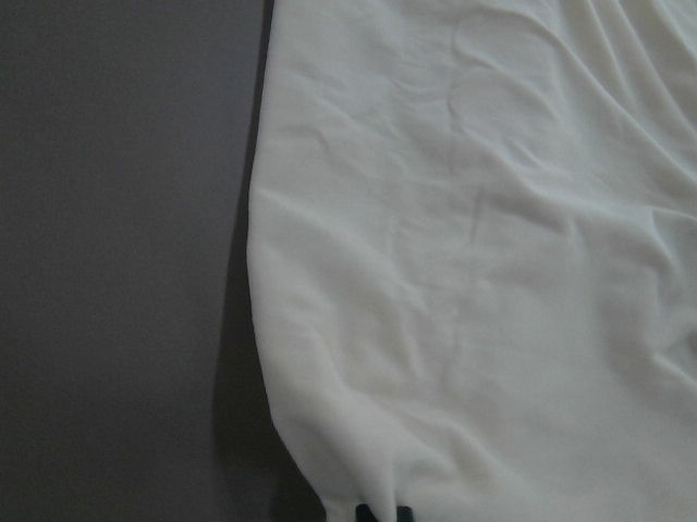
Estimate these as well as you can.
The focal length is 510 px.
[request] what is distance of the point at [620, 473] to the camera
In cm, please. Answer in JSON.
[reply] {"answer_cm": 20.8}
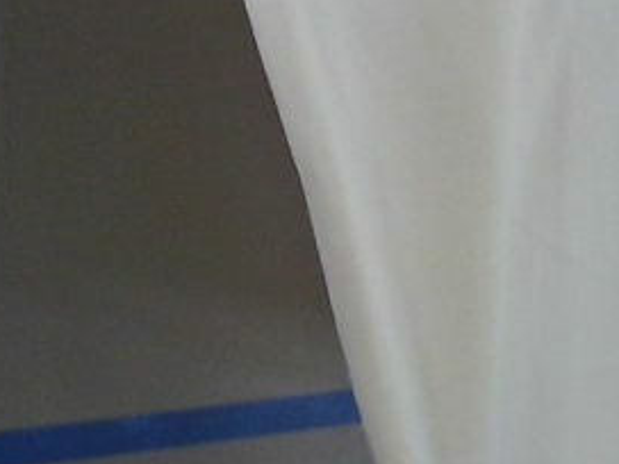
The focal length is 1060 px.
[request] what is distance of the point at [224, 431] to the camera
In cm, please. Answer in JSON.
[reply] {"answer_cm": 29.3}
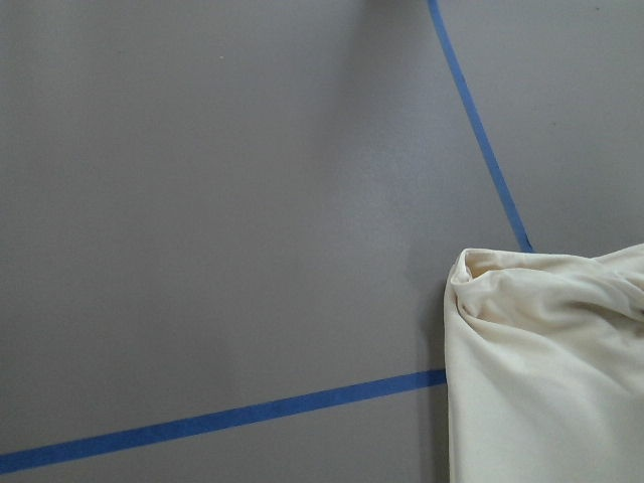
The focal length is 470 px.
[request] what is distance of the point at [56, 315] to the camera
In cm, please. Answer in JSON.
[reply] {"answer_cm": 28.3}
